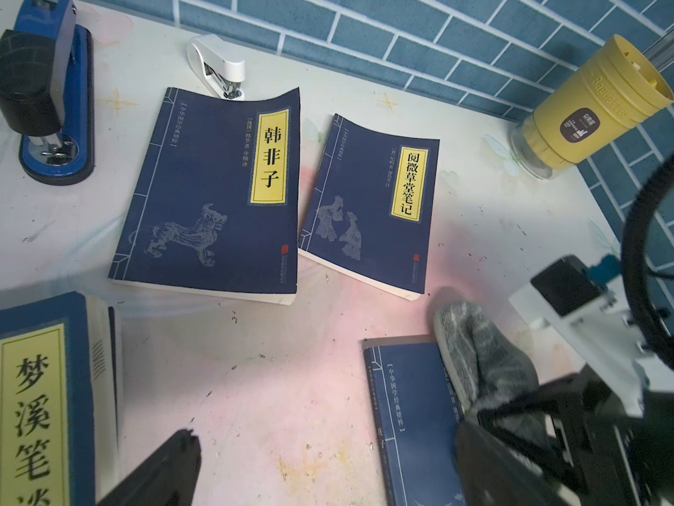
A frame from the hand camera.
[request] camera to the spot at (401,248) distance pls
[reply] around 28.9 centimeters
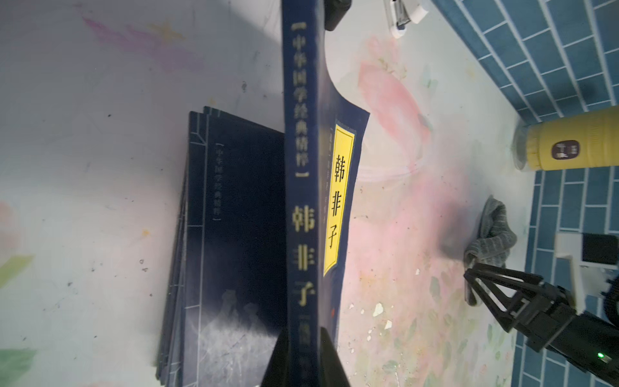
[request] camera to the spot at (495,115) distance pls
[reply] around 47.8 centimeters
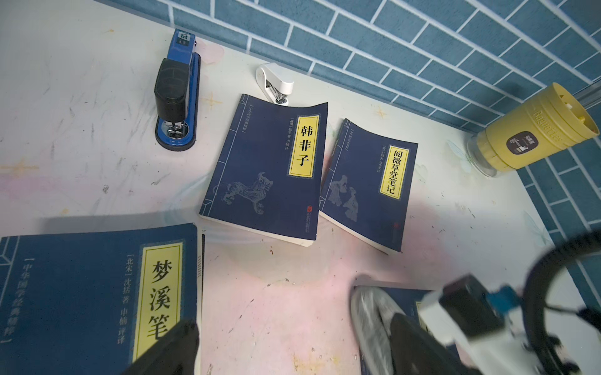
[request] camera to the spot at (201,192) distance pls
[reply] around 23.6 centimeters
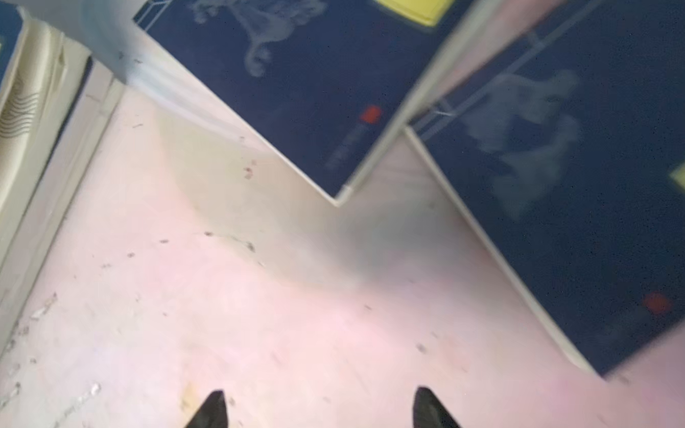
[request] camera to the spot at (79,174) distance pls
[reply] around 15.3 centimeters
